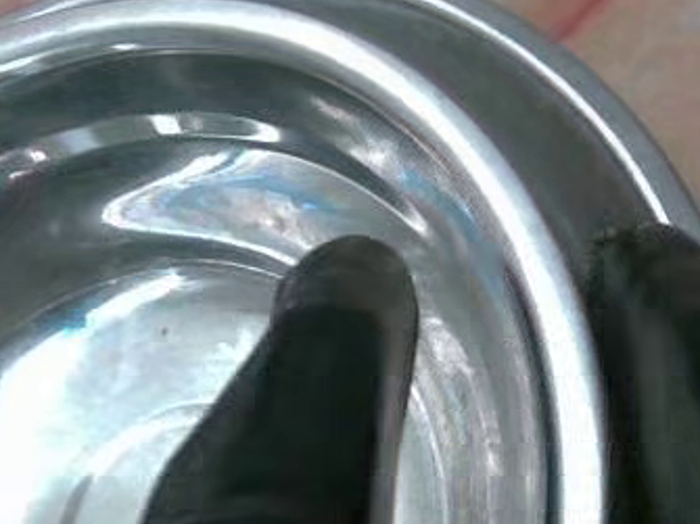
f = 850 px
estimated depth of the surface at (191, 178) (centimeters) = 15
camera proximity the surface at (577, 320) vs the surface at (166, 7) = surface at (577, 320)
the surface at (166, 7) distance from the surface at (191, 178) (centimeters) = 3
